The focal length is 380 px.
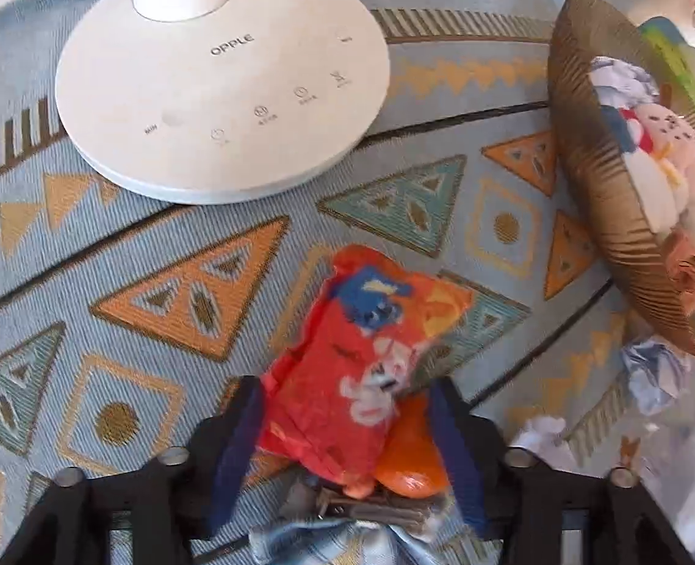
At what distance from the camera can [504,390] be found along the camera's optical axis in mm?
167

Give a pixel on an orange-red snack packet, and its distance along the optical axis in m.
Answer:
[365,357], 0.114 m

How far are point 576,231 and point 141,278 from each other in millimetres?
235

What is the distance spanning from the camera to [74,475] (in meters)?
0.060

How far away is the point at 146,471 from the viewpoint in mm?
67

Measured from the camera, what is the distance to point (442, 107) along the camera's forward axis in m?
0.183

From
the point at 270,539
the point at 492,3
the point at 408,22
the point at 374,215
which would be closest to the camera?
the point at 270,539

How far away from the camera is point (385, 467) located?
0.380ft

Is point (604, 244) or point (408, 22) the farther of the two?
point (408, 22)

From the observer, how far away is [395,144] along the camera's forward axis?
0.169m

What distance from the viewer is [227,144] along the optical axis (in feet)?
0.419

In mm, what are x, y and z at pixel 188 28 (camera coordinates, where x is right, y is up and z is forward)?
(-71, 114, 129)

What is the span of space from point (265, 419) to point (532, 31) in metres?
0.339

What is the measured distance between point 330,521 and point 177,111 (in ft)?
0.545

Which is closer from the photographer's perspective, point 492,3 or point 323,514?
point 323,514

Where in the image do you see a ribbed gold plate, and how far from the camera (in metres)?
(590, 174), 0.143 metres

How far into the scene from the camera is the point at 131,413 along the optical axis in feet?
0.381

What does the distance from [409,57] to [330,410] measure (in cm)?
18.6

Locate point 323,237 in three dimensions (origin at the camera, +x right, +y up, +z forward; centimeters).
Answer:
(-1.0, 1.8, 15.1)
